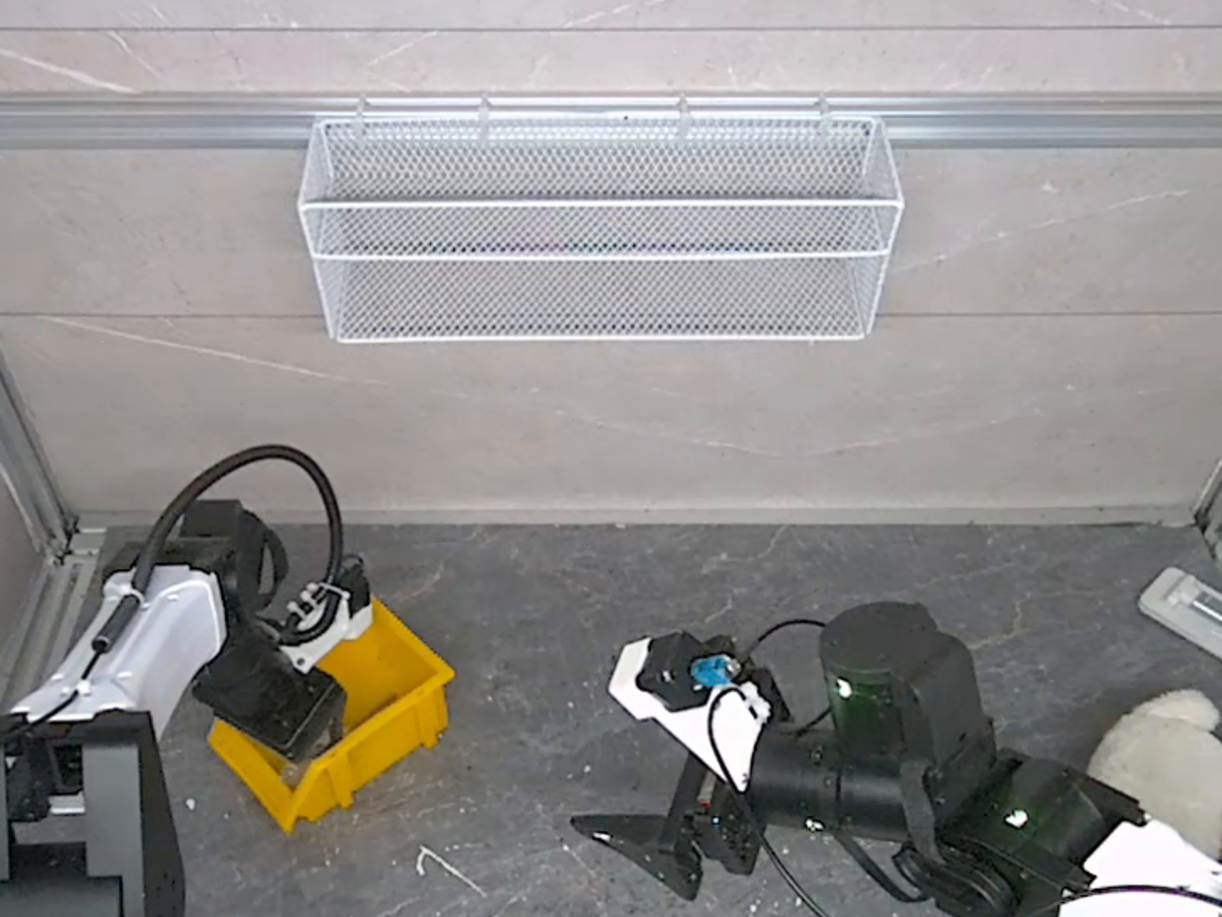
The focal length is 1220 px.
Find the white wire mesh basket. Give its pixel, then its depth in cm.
(423, 241), 102.9 cm
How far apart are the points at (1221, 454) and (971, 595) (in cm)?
30.4
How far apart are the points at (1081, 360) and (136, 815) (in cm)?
94.0
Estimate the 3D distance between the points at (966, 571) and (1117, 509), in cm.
20.7
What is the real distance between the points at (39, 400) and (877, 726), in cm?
90.9
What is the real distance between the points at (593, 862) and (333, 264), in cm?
50.5
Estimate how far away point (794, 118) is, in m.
0.917
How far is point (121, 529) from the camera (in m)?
1.238
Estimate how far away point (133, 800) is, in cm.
56.5
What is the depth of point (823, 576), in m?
1.197
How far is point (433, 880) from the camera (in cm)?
97.9
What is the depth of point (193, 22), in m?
0.894
